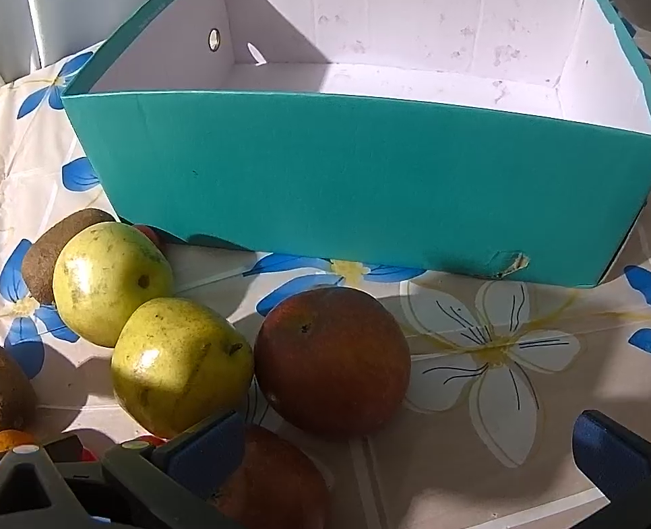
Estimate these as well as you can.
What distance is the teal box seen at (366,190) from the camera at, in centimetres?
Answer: 22.9
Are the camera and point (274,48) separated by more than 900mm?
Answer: No.
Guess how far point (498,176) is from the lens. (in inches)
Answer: 8.1
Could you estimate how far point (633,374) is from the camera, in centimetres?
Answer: 22.0
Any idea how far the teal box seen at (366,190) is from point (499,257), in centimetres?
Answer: 7.9
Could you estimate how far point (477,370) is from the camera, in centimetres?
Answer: 23.3
